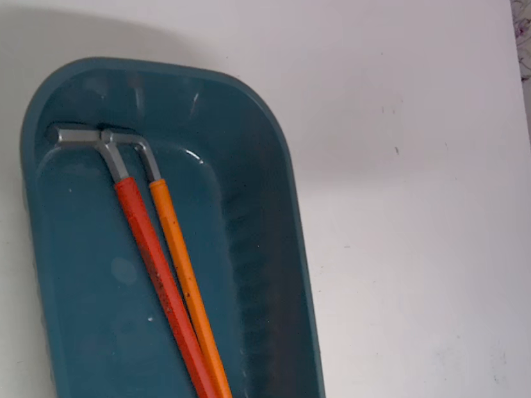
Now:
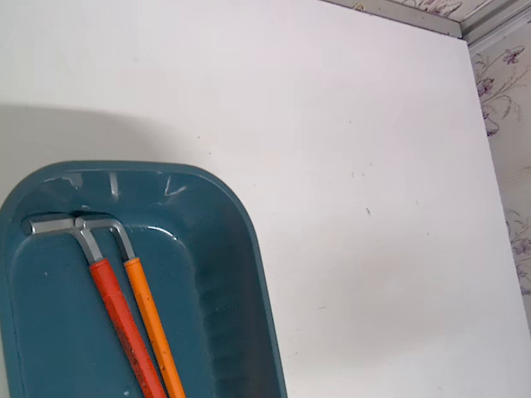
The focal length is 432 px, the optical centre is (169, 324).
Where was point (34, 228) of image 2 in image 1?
[60, 135]
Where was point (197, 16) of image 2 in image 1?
out of view
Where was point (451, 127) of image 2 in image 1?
[485, 68]
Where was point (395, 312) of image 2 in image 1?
[418, 257]
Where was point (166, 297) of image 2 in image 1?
[191, 223]
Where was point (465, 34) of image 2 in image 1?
out of view
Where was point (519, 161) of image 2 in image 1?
out of view
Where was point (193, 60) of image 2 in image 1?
out of view
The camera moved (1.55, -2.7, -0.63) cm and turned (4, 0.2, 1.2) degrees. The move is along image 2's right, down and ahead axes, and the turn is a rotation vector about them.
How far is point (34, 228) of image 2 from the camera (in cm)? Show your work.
Match in image 1: (60, 135)
Lens distortion: small, but non-square pixels can throw off triangulation
Estimated depth ≈ 25.5 cm
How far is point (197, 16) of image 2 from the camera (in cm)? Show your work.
Match in image 1: out of view, so can't triangulate
Estimated depth ≈ 37.3 cm
